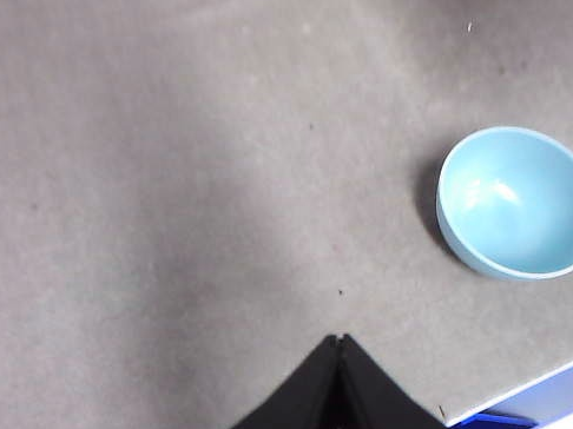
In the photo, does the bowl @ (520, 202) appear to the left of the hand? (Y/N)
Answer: N.
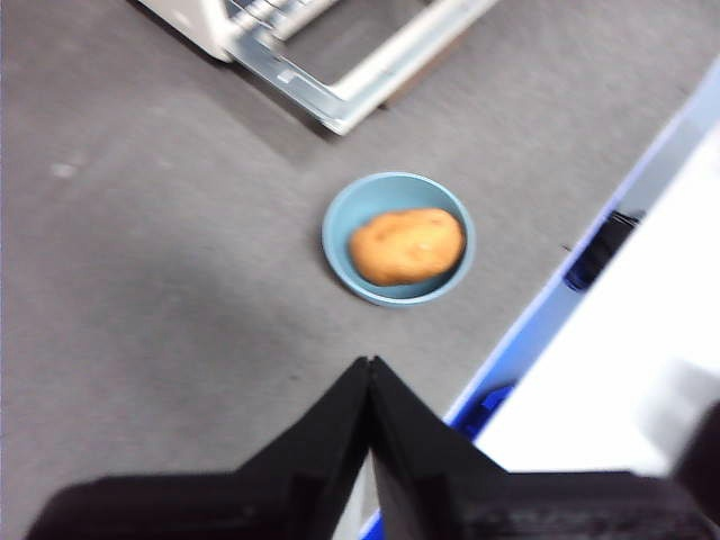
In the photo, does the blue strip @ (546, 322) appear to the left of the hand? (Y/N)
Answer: N.
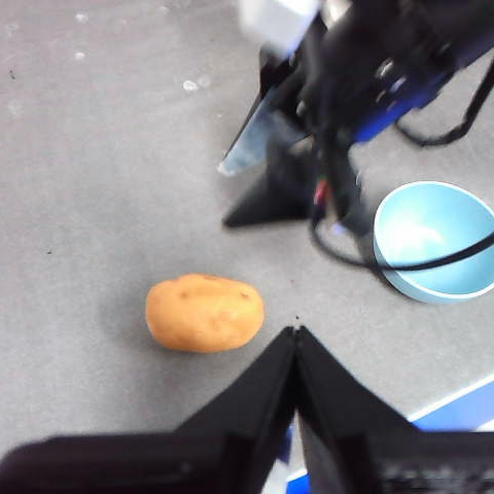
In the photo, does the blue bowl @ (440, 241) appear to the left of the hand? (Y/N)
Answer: N.
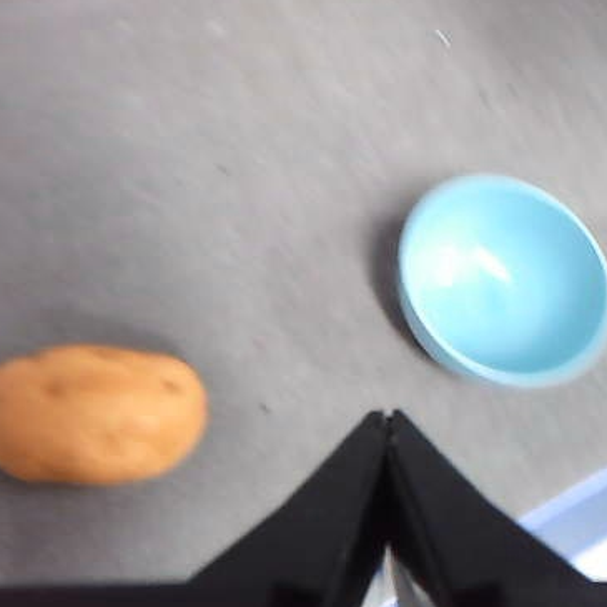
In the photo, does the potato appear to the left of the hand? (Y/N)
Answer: Y.
